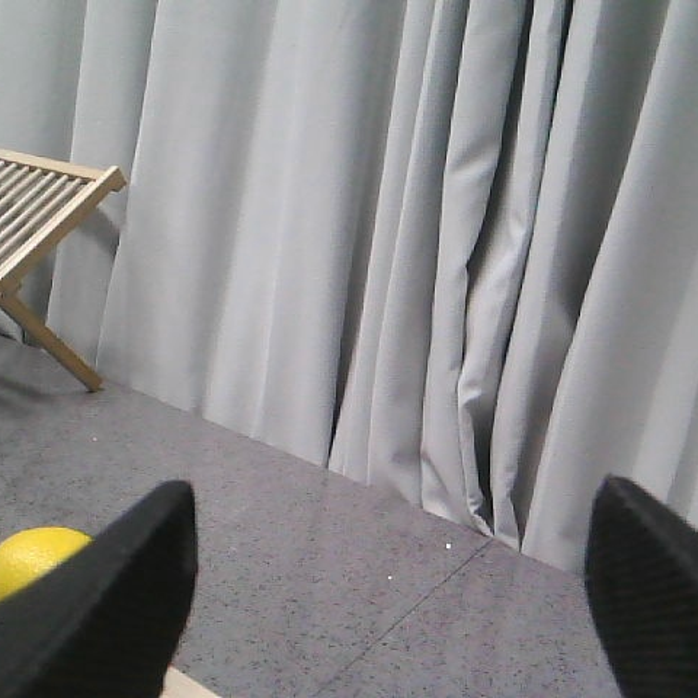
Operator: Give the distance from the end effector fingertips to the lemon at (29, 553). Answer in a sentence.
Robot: Right now, the lemon at (29, 553) is 37.0 centimetres from the gripper tips.
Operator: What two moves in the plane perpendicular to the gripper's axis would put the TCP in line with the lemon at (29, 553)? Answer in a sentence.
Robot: Aligning the claw with the lemon at (29, 553) in the gripper's own frame takes 20.9 centimetres to the left and 18.8 centimetres down.
